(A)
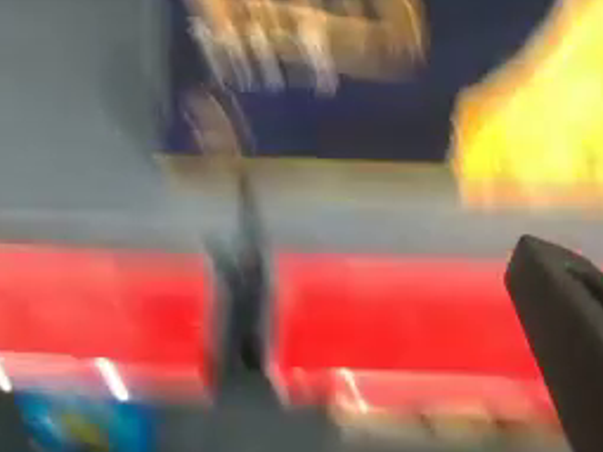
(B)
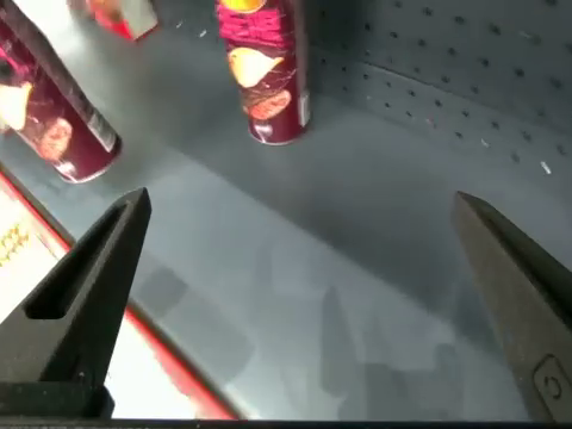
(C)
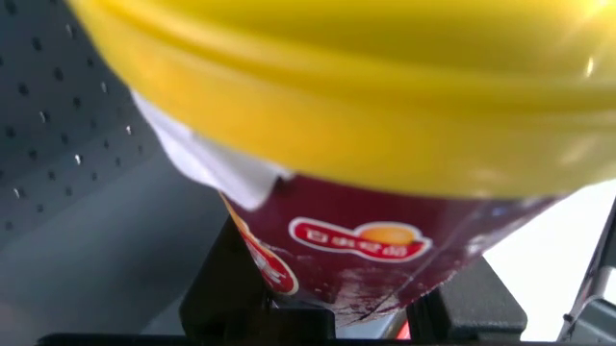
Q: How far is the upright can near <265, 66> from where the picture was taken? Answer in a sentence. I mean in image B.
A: Seen from the camera, the upright can near <265, 66> lies at a depth of 12.8 in.
